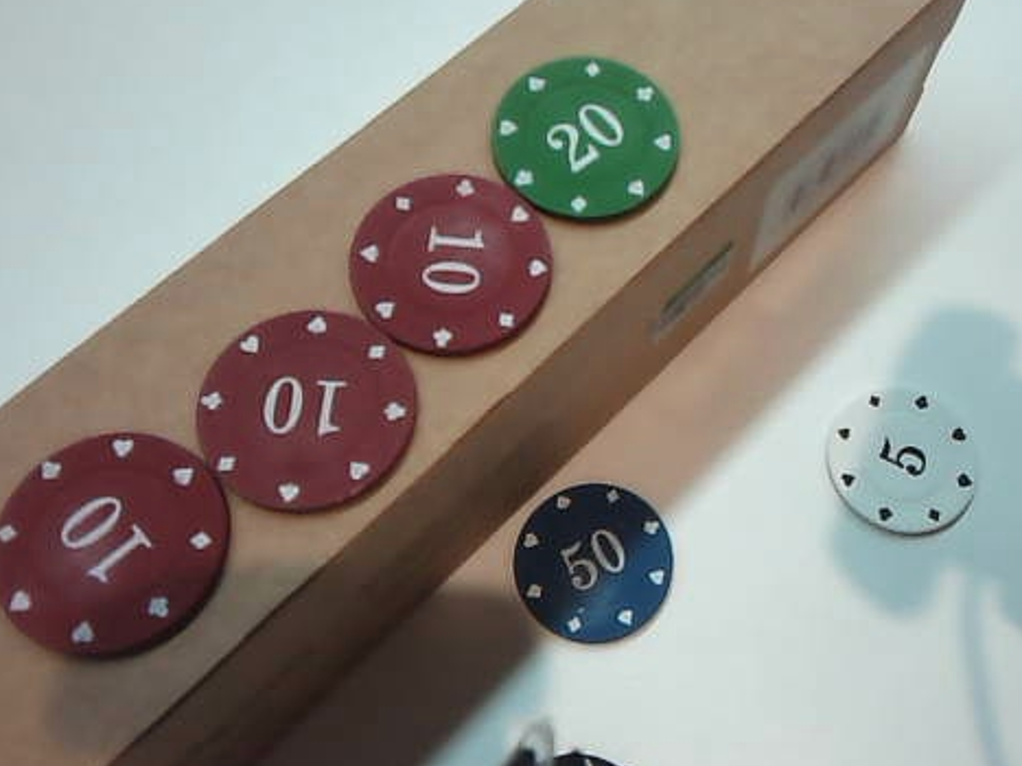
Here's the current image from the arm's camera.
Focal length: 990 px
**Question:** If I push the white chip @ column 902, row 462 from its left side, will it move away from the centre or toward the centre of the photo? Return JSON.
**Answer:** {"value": "away from the centre"}

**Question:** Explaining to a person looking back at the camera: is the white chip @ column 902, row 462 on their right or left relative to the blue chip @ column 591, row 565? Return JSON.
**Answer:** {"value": "left"}

